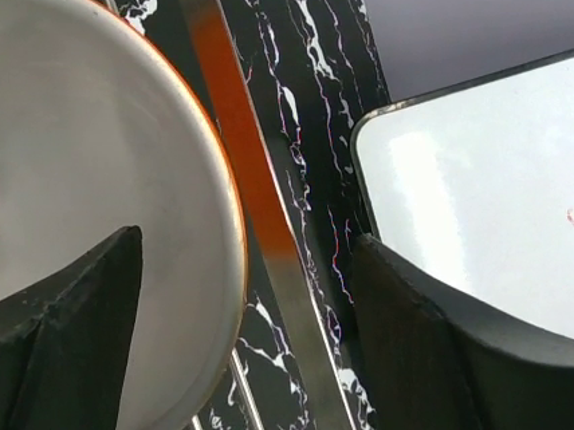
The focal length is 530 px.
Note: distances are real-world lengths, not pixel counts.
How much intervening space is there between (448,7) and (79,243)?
0.438 meters

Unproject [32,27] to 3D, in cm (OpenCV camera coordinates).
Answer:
(-5.8, -4.3, 11.2)

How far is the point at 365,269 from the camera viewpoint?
138 millimetres

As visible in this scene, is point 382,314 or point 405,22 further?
point 405,22

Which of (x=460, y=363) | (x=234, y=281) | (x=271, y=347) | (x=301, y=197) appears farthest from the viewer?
(x=301, y=197)

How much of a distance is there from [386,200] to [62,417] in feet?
0.995

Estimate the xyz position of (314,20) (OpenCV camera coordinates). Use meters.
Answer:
(0.021, -0.147, 0.389)

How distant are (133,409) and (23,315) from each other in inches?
2.16

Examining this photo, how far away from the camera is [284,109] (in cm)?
34.8

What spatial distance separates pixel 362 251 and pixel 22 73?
98mm

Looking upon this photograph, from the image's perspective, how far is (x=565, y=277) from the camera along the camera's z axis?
388 millimetres

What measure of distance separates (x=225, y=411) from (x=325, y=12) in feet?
0.968

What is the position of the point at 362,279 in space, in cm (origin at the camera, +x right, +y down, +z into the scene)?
(1.9, 1.6, 13.9)

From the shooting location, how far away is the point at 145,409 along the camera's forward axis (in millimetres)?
127

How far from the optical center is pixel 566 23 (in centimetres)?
43.4

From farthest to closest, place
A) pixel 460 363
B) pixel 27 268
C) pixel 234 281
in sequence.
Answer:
pixel 27 268, pixel 234 281, pixel 460 363

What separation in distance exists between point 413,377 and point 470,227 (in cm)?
29.4

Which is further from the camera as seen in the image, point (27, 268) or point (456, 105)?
point (456, 105)

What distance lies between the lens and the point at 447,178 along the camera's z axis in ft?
1.207

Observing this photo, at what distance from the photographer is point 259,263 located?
31.3 cm

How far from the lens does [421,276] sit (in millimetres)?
113

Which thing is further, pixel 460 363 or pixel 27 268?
pixel 27 268

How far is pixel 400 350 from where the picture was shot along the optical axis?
0.109 m
